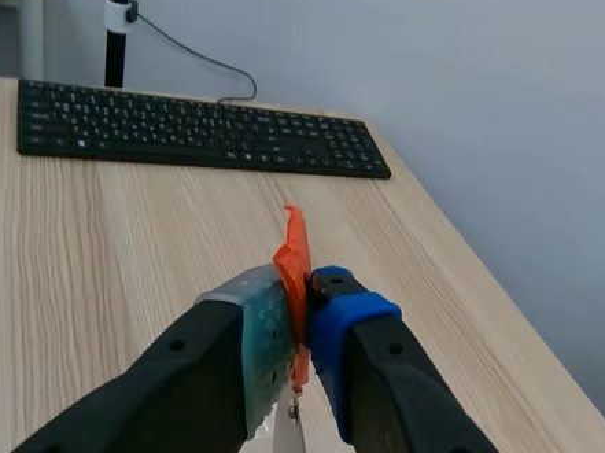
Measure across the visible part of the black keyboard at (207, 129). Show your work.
Actual span ≈ 40.7 cm
Endpoints: (19, 117), (373, 141)
Apparent span = √((373 − 19)² + (141 − 117)²) = 355 px
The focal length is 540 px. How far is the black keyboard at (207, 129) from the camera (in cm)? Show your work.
Distance = focal length × actual span ÷ apparent span = 540 × 40.7 ÷ 355 = 61.9 cm
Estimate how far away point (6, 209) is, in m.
0.447
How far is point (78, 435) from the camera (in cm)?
6.6
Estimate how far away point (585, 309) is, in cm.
87.6
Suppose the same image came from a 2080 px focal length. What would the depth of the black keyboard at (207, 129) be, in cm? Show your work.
Distance = focal length × actual span ÷ apparent span = 2080 × 40.7 ÷ 355 = 238.5 cm
